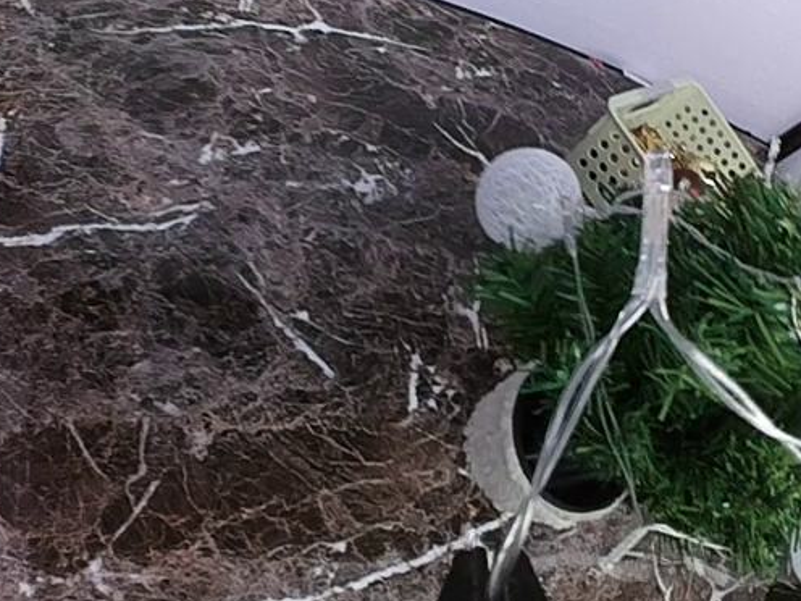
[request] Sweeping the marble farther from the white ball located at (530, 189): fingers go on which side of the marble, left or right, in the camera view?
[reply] Right
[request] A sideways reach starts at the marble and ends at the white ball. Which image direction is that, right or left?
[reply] Right
